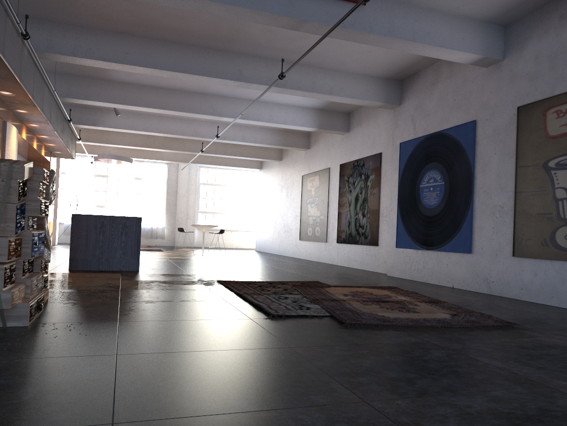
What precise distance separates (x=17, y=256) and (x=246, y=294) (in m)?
2.58

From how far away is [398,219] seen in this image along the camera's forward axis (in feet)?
32.2

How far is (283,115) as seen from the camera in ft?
39.8

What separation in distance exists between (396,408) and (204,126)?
13123mm

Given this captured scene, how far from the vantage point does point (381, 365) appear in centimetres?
296

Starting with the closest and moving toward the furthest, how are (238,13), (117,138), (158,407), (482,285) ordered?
(158,407) → (238,13) → (482,285) → (117,138)

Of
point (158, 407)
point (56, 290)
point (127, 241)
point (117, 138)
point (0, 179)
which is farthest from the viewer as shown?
point (117, 138)

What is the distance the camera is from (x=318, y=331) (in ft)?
12.8

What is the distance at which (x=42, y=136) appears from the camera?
10909 mm

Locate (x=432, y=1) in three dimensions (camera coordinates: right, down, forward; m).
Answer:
(1.72, -2.98, 6.59)

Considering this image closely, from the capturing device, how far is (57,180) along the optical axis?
712 inches

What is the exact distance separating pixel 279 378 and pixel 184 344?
968 millimetres

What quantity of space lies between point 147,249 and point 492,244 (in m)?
13.1

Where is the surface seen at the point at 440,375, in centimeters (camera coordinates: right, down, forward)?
(78, 86, 280)

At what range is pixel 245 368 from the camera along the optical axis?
2.76m

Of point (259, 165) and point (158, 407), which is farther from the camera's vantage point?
point (259, 165)

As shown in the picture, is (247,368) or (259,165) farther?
(259,165)

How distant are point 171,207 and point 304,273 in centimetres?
1403

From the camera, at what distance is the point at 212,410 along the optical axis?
2.10 m

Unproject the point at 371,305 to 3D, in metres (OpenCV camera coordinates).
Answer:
(0.72, 0.89, 5.29)

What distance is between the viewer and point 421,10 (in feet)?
22.2

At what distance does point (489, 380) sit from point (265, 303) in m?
2.77

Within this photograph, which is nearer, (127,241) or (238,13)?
(238,13)
